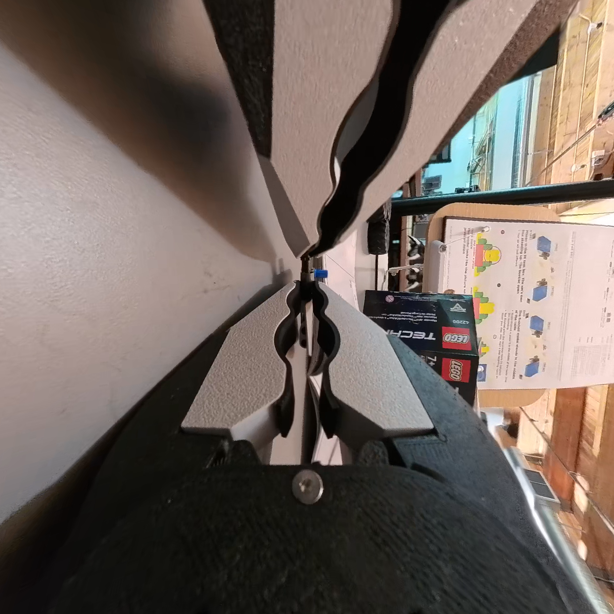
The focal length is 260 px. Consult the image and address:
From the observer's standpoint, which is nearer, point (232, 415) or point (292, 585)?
point (292, 585)

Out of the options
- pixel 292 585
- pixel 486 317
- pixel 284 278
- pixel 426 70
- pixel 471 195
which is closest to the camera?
pixel 292 585

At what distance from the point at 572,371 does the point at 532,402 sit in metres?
0.09

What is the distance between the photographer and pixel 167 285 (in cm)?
7.9

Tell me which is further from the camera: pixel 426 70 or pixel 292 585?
pixel 426 70

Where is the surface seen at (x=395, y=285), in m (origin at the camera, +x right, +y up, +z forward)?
(0.598, 0.146, 1.747)

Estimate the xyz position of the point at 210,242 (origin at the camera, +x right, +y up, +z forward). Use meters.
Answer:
(-0.036, 0.024, 0.095)

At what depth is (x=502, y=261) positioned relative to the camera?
425 mm

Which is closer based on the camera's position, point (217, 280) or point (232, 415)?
point (232, 415)

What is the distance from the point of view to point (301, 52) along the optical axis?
0.05 metres

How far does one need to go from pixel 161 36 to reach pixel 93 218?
0.06 meters

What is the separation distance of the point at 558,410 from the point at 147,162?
6464mm

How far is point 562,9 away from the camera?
0.205 ft

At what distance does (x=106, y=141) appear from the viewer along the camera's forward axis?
0.205 feet

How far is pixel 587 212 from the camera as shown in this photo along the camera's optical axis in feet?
11.86

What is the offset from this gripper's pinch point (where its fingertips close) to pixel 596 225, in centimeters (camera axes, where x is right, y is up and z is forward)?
(49.2, 12.4, 28.5)

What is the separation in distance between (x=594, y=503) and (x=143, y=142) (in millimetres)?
5376

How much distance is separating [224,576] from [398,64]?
0.373 ft

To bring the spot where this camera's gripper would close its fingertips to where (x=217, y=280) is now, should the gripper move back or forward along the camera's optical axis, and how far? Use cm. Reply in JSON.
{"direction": "back", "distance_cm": 5.3}

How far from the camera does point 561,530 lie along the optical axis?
3516 mm

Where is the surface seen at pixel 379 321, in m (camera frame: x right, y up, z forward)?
(0.100, -0.020, 0.355)

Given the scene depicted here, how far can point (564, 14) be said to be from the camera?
63mm

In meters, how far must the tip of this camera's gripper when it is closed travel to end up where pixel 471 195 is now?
0.81

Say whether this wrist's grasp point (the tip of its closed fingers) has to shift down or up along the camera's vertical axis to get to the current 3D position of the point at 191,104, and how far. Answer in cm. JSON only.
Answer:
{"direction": "up", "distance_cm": 5.2}

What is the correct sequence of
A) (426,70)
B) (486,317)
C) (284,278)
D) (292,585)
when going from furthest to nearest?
(486,317) > (284,278) > (426,70) > (292,585)

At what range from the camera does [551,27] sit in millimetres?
65

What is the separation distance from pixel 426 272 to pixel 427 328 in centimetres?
13.4
